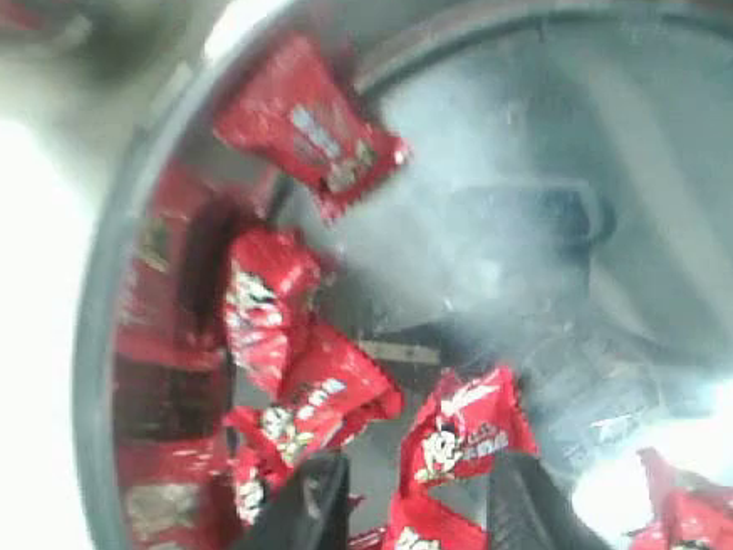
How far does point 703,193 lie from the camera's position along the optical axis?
193 millimetres

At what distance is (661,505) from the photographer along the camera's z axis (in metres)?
0.203

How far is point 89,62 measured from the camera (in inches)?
7.32

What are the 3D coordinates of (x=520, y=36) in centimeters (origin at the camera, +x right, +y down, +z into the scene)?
(3.6, -5.6, 19.4)

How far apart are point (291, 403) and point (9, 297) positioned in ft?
0.285

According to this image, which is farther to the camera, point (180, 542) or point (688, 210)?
point (180, 542)

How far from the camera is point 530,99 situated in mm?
197

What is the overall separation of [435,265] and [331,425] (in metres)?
0.048

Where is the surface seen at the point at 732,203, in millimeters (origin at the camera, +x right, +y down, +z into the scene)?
(87, -17, 192)

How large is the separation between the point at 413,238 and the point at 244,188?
0.044 m

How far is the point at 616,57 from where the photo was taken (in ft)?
0.627

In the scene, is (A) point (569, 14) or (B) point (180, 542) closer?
(A) point (569, 14)

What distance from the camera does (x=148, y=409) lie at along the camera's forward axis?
0.215 metres

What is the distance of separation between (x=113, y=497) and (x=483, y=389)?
9.2cm

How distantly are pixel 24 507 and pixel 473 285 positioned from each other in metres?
0.142

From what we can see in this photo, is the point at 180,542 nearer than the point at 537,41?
No

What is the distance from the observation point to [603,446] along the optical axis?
207 mm

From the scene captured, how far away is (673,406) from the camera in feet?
0.664

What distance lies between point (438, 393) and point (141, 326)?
76mm

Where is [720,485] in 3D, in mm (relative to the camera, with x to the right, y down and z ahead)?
(89, 53, 203)

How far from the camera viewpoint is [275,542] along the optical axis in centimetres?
8.9
